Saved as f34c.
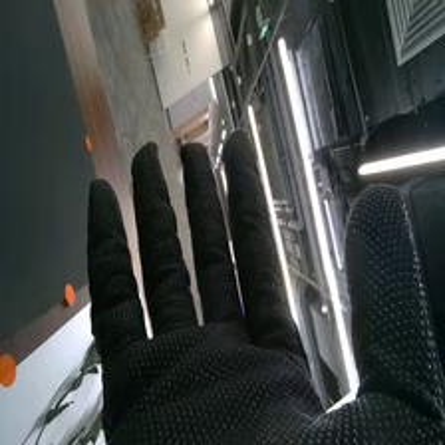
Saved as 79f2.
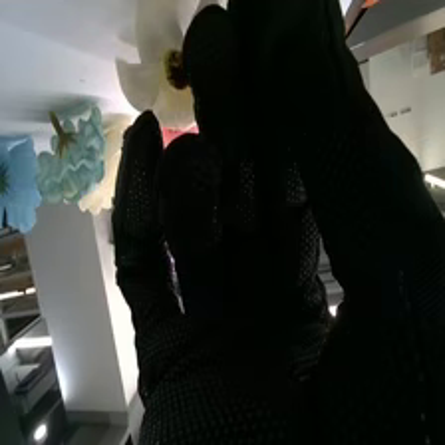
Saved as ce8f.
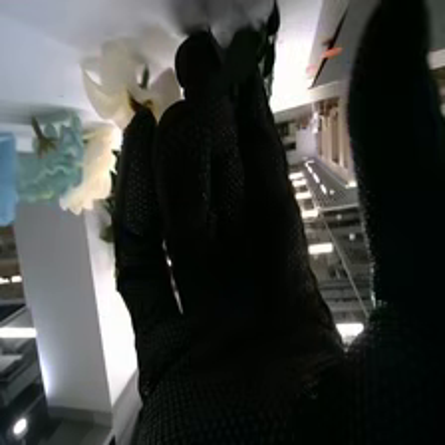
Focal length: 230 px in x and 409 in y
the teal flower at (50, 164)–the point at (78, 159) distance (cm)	1.6
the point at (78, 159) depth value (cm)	15.9
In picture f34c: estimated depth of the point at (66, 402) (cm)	18.0
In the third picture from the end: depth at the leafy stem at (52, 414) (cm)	16.6
